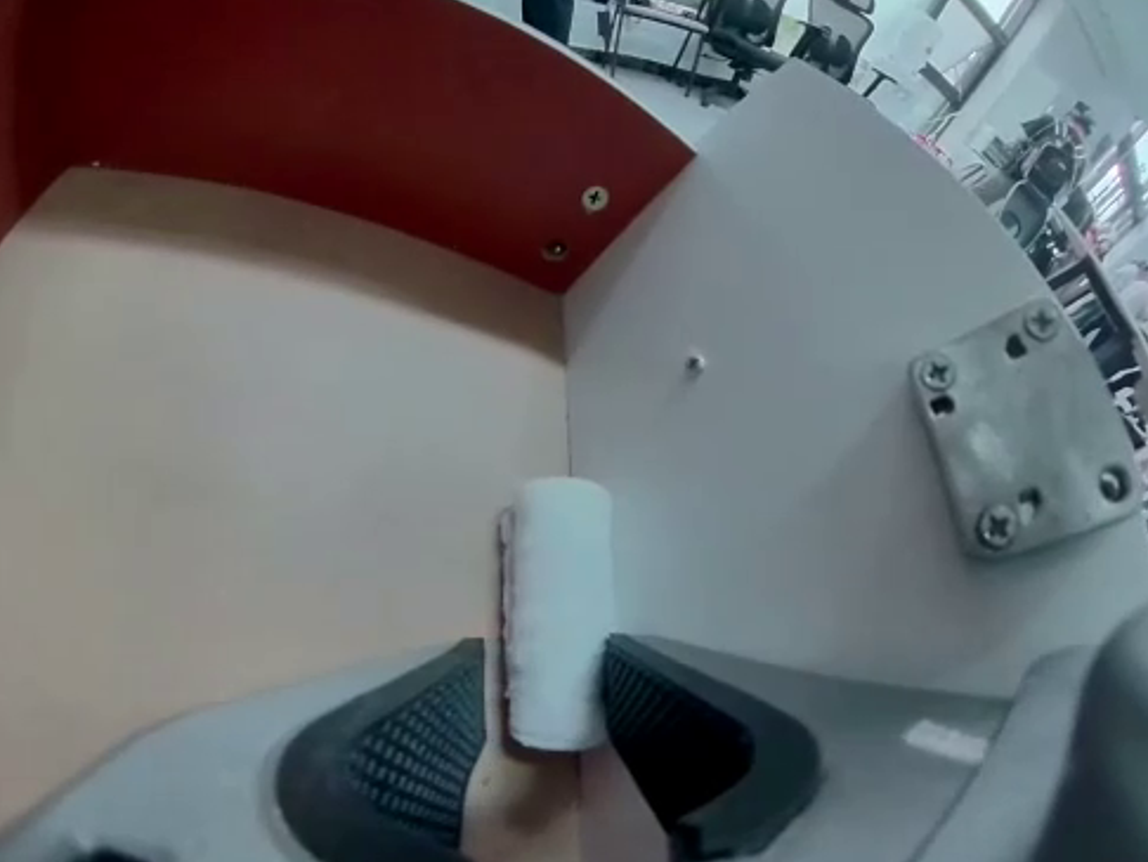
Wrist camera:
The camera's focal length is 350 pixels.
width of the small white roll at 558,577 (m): 0.035
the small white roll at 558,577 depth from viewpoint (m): 0.102
